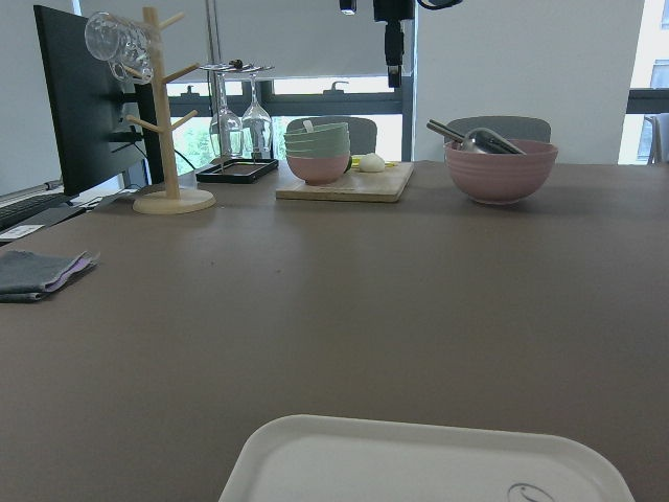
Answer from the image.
(1) pixel (279, 370) or pixel (97, 428) nearer to camera
Solution: Pixel (97, 428).
(2) camera to pixel (608, 118) distance pls
Solution: 204.4 cm.
(3) Compute the norm of the vector from pixel (35, 321) to pixel (97, 428).
Solution: 21.1 cm.
